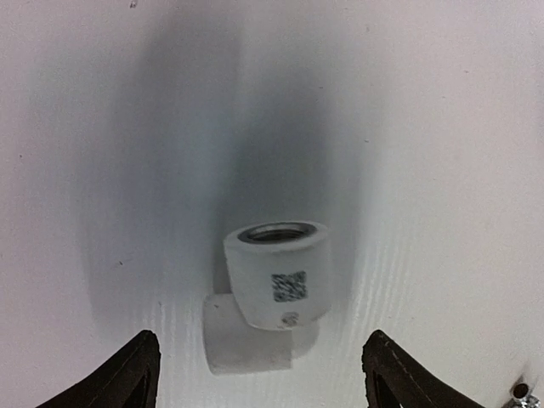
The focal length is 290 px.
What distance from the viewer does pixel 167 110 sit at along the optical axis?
111mm

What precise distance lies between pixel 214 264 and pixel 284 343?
4.5cm

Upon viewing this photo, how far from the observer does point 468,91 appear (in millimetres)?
123

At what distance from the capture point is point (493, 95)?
124 mm

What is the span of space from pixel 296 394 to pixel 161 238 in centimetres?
11.0

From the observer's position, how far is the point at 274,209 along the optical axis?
0.120m

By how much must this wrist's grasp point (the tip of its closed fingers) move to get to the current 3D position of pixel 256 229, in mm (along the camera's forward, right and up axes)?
(23, -4, 39)

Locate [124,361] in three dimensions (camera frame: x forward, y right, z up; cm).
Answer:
(6.9, -4.1, -4.7)

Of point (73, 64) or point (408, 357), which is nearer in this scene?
point (408, 357)

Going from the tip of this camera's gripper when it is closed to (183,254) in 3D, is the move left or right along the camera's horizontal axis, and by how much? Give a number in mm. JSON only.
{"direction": "left", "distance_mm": 35}

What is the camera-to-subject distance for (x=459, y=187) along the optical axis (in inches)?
5.03

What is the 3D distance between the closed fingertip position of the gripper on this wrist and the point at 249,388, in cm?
6.1

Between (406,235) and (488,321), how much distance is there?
10.7 centimetres

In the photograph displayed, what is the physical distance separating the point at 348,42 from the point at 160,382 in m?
0.192

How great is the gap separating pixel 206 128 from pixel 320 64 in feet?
0.184

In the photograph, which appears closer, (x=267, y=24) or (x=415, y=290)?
(x=267, y=24)

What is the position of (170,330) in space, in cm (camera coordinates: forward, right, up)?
(12.2, -4.4, -6.2)

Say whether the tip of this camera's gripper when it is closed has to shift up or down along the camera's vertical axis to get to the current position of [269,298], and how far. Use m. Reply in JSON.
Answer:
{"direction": "up", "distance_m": 0.021}

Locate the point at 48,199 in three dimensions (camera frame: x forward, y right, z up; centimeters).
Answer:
(11.0, -10.1, 0.0)

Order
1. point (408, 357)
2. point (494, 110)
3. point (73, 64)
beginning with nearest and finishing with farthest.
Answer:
1. point (408, 357)
2. point (73, 64)
3. point (494, 110)

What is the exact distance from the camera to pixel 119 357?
7.0 cm

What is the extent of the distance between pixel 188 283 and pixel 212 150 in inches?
2.28

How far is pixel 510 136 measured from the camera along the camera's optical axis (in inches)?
5.06

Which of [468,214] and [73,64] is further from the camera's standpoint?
[468,214]

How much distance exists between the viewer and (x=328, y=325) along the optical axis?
0.129 meters

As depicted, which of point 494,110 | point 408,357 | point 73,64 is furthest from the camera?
point 494,110

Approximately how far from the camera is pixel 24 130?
10.4 centimetres
